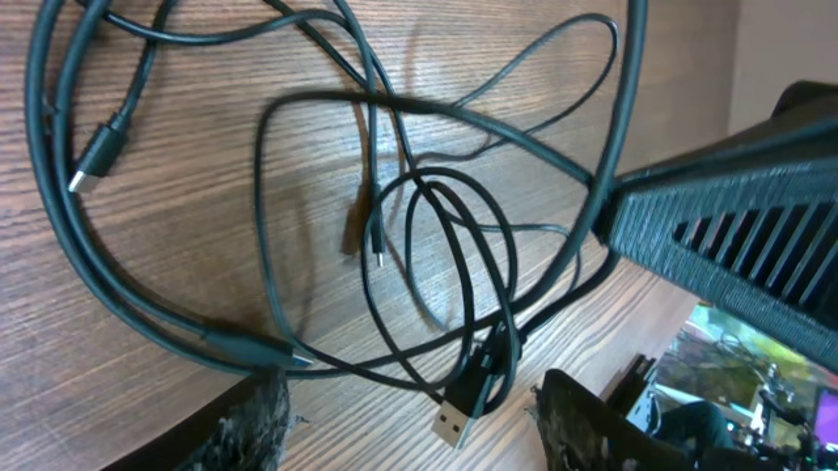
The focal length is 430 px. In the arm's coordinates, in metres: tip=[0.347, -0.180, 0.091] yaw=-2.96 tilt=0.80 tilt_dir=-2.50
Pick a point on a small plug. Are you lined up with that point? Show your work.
Small plug: at (102, 149)
Going straight down, the gripper lands at: (239, 291)
Error right in the picture ≈ -0.043 m
Error up in the picture ≈ 0.055 m
Picture right, in the arm's axes = (cos(yaw), sin(yaw)) = (cos(-2.96), sin(-2.96)) = (-0.984, -0.181)
Picture up, in the arm's axes = (-sin(yaw), cos(yaw)) = (0.181, -0.984)
Move = error right * picture right + error up * picture up = -0.043 * (-0.984, -0.181) + 0.055 * (0.181, -0.984) = (0.052, -0.046) m
Target = tip + move = (0.347, -0.180) + (0.052, -0.046) = (0.399, -0.226) m
Distance to move = sqrt(0.052^2 + (-0.046)^2) = 0.069 m
Lined up (within 0.02 m)? 0.069 >= 0.02, so no
